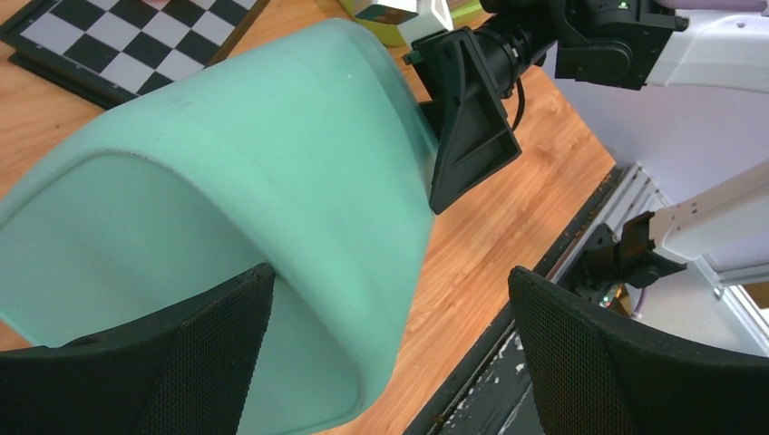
The axial distance from the jaws to the checkerboard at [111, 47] is 30.8 cm.
The arm's lateral step to align the jaws with the checkerboard is 29.6 cm to the left.
